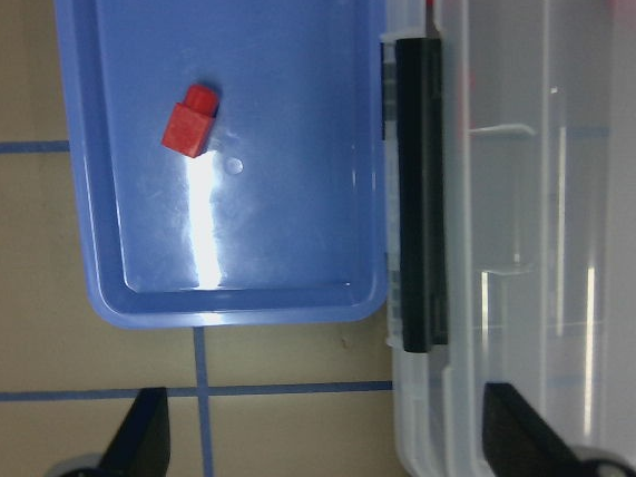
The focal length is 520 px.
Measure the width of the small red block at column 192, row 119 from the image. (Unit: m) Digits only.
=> 0.032
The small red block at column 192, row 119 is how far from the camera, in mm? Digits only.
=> 426
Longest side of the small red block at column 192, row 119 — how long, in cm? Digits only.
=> 5.8
